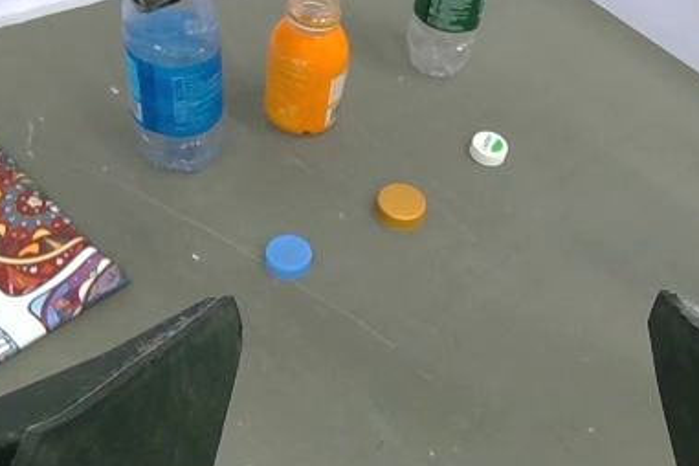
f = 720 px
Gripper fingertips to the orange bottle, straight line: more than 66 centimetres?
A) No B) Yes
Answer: A
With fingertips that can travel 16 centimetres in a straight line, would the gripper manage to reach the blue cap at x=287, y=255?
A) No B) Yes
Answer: A
